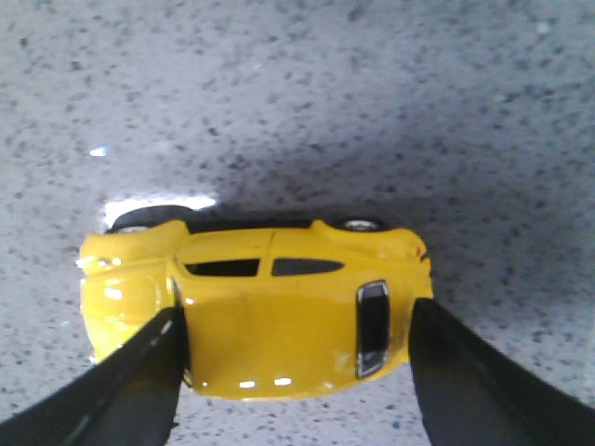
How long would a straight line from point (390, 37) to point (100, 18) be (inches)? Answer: Estimated: 3.3 in.
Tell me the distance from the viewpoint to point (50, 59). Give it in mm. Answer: Depth: 137 mm.
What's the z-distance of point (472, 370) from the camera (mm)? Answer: Depth: 81 mm.
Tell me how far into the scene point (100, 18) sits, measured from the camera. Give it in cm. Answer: Maybe 13.4 cm.
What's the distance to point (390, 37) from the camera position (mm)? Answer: About 132 mm from the camera.
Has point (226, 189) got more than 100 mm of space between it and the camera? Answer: yes
